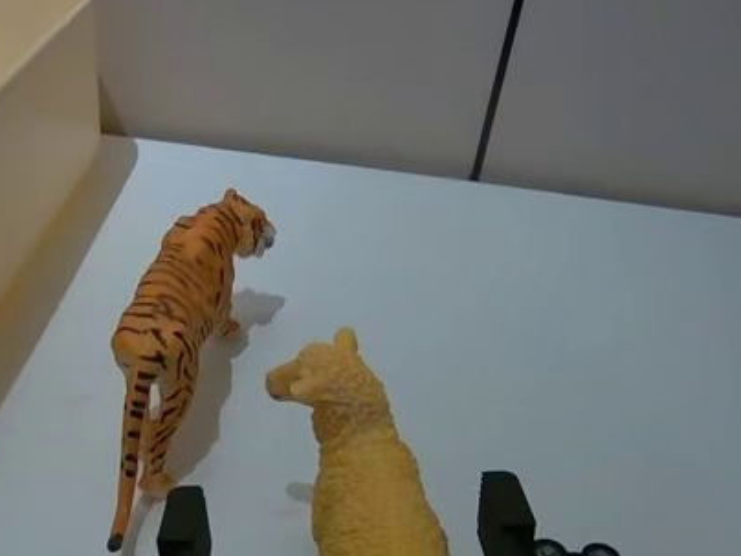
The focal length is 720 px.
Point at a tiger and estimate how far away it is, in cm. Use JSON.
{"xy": [178, 305], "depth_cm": 20.8}
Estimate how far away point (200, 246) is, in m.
0.231
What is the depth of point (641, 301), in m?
0.329
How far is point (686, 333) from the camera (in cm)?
31.5
